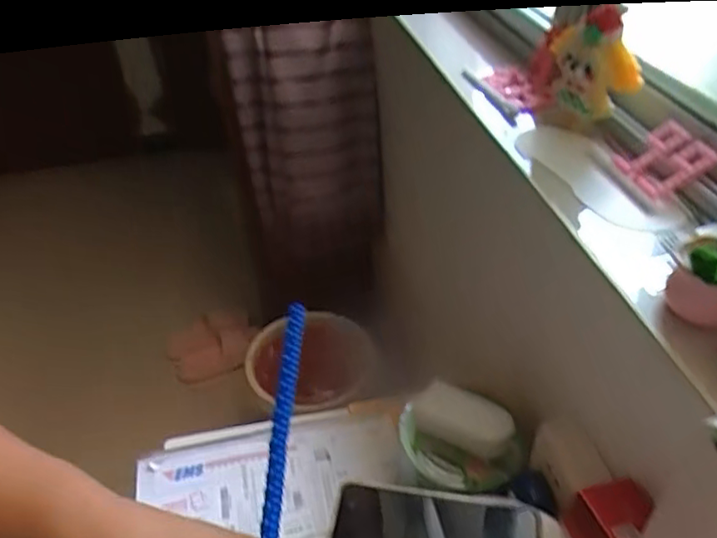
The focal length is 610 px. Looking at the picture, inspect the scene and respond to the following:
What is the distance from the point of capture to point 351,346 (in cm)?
130.1

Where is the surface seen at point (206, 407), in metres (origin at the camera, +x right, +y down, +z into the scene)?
(-0.415, 0.377, 1.644)

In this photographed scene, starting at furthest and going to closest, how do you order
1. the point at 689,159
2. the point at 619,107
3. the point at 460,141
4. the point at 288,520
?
1. the point at 460,141
2. the point at 288,520
3. the point at 619,107
4. the point at 689,159

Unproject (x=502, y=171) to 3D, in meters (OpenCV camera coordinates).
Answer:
(0.311, -0.211, 1.324)

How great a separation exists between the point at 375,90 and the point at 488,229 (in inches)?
19.62

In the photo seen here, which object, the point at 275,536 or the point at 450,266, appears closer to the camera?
the point at 275,536

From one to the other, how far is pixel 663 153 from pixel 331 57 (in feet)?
1.834

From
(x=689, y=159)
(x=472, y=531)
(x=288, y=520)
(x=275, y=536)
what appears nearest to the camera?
(x=275, y=536)

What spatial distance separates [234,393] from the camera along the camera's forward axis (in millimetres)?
1608

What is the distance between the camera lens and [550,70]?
2.266ft

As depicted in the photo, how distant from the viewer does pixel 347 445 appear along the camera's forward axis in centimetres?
76.2

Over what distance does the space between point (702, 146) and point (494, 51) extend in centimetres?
75.7

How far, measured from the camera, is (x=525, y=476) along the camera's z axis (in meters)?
0.595

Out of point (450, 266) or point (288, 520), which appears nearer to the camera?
point (288, 520)

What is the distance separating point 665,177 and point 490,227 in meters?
0.884

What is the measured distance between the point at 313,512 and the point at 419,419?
0.580 ft

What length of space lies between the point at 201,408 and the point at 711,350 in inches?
56.63

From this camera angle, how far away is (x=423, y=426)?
2.106 ft

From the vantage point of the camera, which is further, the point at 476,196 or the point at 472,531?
the point at 476,196

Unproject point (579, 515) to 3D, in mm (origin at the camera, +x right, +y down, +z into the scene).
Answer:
(173, 194, 483)

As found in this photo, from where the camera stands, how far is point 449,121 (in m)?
1.139

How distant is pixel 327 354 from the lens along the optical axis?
129.6 cm

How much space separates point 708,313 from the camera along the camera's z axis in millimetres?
430
